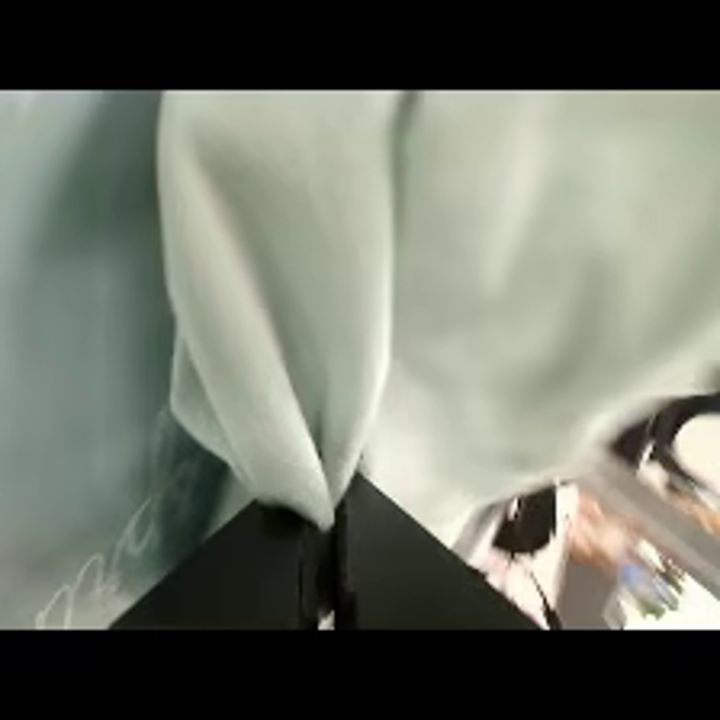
Compute the depth of the spot at pixel (65, 609) in camera coordinates. Use inches.

8.2

From the camera, how far is the spot at pixel (53, 576)? Use inches.

7.9

Could you check if the spot at pixel (101, 593) is closer to the camera than 3.7 inches? Answer yes or no.

no

At what distance from the camera does the spot at pixel (46, 583) appear? Use inches.

7.8

